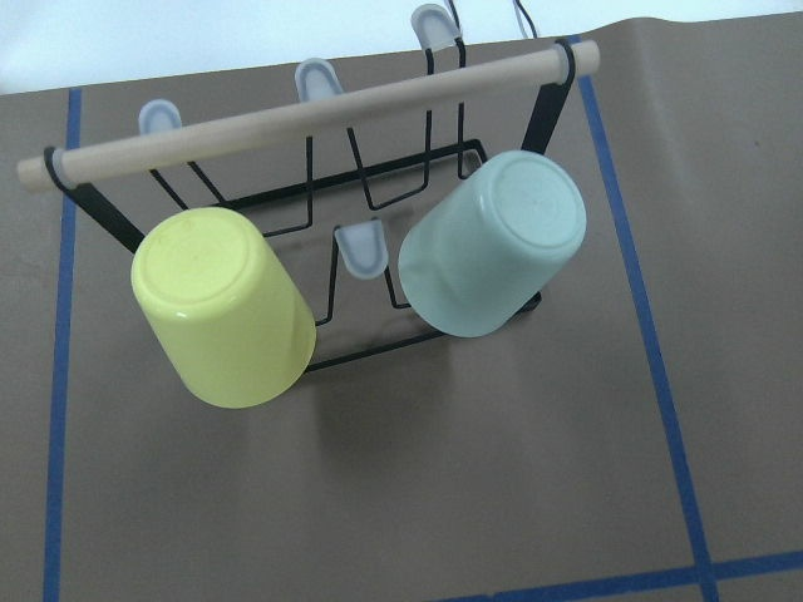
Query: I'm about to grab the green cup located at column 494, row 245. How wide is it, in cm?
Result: I'd put it at 5.9 centimetres.
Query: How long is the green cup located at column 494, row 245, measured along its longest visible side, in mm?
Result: close to 95 millimetres
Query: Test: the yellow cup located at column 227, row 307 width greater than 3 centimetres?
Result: Yes
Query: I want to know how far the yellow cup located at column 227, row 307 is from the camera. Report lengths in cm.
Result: Estimated at 23.1 centimetres.
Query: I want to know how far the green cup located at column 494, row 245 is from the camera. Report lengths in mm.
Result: The depth is 237 millimetres.
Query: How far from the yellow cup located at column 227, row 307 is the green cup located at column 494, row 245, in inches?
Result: Roughly 4.3 inches.
